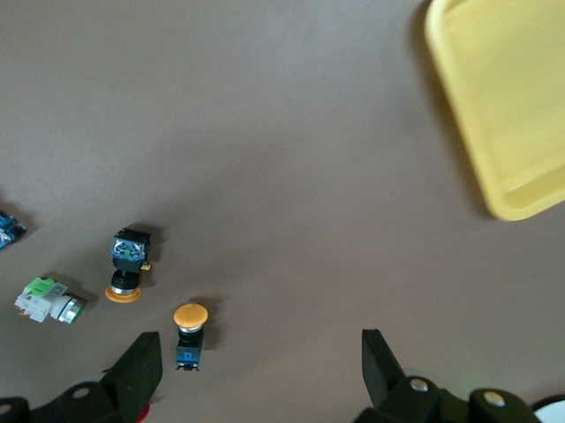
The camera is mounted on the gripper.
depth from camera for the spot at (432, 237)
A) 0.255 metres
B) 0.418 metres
B
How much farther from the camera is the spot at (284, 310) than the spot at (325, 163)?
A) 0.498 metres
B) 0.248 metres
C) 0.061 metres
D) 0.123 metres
C
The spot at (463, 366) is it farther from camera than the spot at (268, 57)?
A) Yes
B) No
A
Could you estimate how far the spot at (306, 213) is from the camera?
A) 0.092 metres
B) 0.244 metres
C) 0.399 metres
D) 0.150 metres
C
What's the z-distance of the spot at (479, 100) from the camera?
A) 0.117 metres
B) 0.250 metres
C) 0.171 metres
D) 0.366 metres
D
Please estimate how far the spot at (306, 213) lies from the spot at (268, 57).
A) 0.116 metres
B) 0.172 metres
B
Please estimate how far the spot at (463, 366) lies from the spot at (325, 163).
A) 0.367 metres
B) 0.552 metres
A
